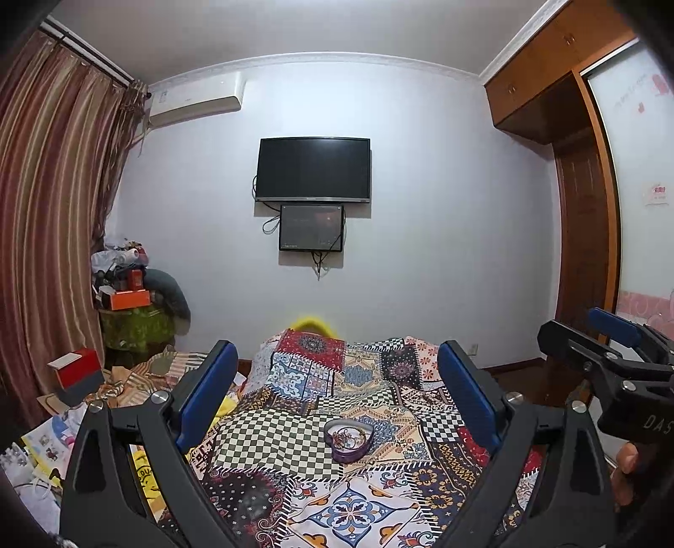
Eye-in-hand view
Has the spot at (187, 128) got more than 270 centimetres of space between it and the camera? Nope
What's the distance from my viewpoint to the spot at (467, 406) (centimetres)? Around 8.6 centimetres
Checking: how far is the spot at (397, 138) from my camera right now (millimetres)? Around 1605 millimetres
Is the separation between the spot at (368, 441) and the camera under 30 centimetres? Nope
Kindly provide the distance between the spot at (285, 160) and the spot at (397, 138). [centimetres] Around 78.4 centimetres
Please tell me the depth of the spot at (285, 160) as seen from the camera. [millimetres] Around 1533 millimetres
